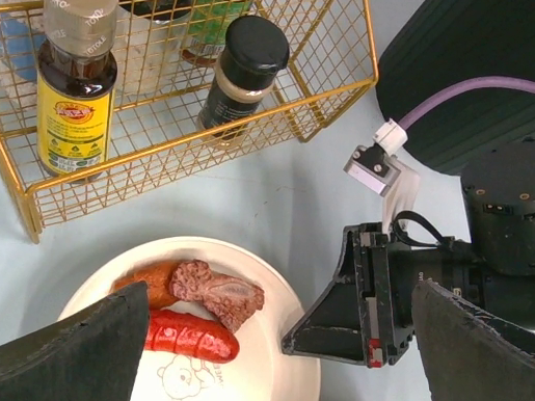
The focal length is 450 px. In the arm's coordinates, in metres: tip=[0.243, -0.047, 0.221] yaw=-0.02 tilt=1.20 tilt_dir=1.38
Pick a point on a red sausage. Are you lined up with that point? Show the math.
Red sausage: at (182, 333)
Spot straight below the gripper: (177, 335)
Offset right in the image: about 0.003 m
Offset up in the image: about 0.001 m
Image right, in the arm's axes = (cos(yaw), sin(yaw)) = (cos(-0.02), sin(-0.02)) = (1.000, -0.020)
Image up, in the arm's axes = (-sin(yaw), cos(yaw)) = (0.020, 1.000)
Move = offset right * image right + offset up * image up = 0.003 * (1.000, -0.020) + 0.001 * (0.020, 1.000) = (0.003, 0.001) m
Target = tip + move = (0.243, -0.047) + (0.003, 0.001) = (0.246, -0.046) m
Length of the move = sqrt(0.003^2 + 0.001^2) = 0.003 m
Lined up (within 0.02 m)? 0.003 < 0.02, so yes
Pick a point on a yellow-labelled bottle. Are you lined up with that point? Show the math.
Yellow-labelled bottle: at (75, 57)
Spot straight below the gripper: (177, 335)
Offset right in the image: about -0.076 m
Offset up in the image: about 0.109 m
Image right, in the arm's axes = (cos(yaw), sin(yaw)) = (cos(-0.02), sin(-0.02)) = (1.000, -0.020)
Image up, in the arm's axes = (-sin(yaw), cos(yaw)) = (0.020, 1.000)
Move = offset right * image right + offset up * image up = -0.076 * (1.000, -0.020) + 0.109 * (0.020, 1.000) = (-0.074, 0.111) m
Target = tip + move = (0.243, -0.047) + (-0.074, 0.111) = (0.169, 0.064) m
Length of the move = sqrt((-0.074)^2 + 0.111^2) = 0.133 m
Lined up (within 0.02 m)? 0.133 >= 0.02, so no
